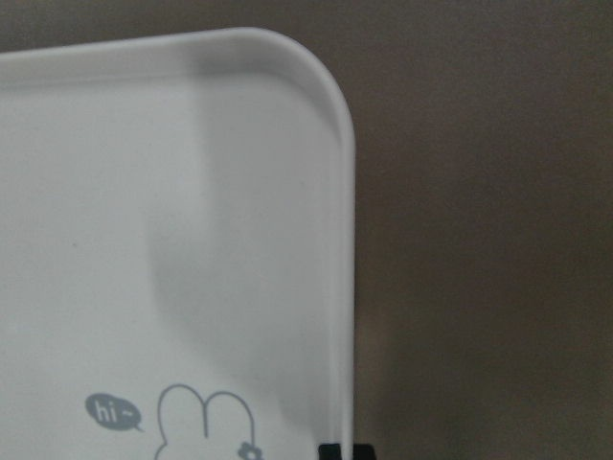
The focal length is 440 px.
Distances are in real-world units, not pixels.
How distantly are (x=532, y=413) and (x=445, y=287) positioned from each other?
0.202 feet

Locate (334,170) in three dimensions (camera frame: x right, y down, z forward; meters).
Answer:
(0.011, -0.024, 0.183)

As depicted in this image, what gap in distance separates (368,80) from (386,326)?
10.5 centimetres

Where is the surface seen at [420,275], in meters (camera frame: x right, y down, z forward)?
(0.047, 0.020, 0.186)

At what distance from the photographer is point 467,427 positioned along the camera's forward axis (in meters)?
0.190

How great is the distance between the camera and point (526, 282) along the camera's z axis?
0.173 m

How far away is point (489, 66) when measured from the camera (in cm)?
16.4

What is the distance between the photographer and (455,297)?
0.183 m

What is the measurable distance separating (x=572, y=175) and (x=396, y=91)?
72 mm

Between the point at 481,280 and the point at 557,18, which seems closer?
the point at 557,18

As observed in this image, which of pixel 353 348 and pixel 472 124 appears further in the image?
pixel 353 348

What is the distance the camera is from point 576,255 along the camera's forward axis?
0.165 meters

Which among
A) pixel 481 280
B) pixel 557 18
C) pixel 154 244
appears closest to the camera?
pixel 557 18

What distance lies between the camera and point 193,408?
0.666ft

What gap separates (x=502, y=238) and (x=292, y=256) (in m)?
0.085

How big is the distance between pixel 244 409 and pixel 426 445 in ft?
0.272

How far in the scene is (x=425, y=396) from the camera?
0.194 m

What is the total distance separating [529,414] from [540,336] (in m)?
0.034

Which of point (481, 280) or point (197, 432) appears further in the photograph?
point (197, 432)

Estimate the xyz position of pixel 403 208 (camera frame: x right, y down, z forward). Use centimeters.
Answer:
(4.0, -0.8, 18.3)

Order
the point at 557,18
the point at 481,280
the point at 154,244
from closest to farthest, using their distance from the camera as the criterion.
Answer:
the point at 557,18, the point at 481,280, the point at 154,244

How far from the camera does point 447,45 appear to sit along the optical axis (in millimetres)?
167

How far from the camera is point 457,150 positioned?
6.80 inches
